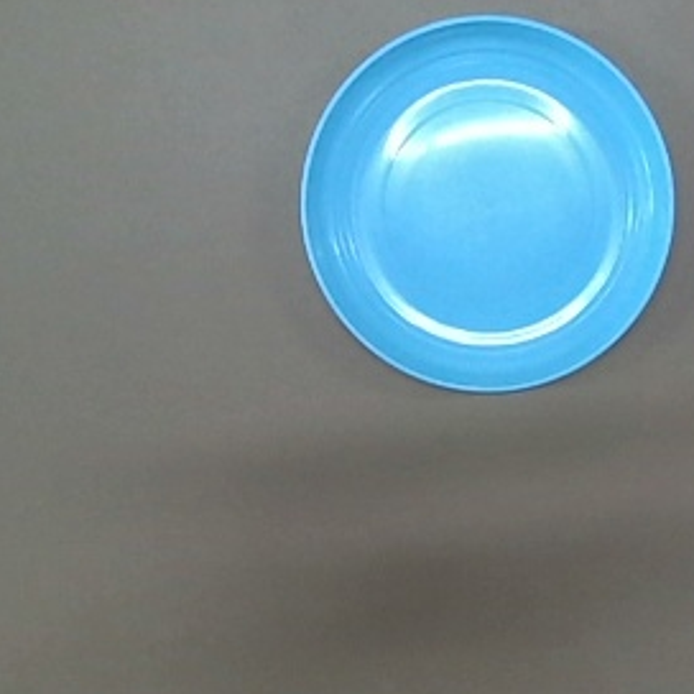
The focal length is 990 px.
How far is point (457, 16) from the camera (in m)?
0.506
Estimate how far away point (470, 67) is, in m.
0.524
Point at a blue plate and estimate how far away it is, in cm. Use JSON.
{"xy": [491, 187], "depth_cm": 53.8}
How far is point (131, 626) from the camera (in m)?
0.581
